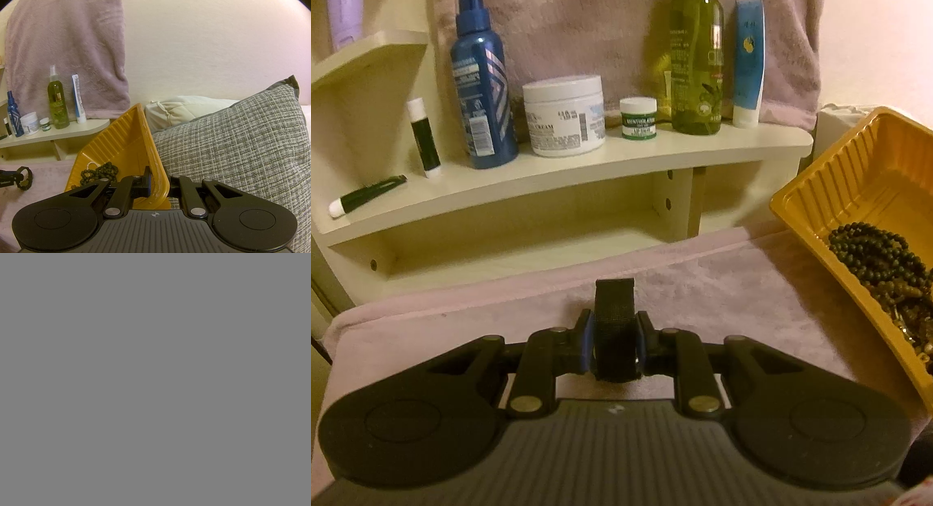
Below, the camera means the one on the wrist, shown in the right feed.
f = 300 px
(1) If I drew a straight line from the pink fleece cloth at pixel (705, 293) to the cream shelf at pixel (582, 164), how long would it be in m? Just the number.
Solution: 0.135
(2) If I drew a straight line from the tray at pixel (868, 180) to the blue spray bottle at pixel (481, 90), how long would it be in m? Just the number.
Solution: 0.404
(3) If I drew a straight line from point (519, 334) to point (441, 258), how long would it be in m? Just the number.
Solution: 0.159
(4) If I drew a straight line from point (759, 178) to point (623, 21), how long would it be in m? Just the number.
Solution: 0.259
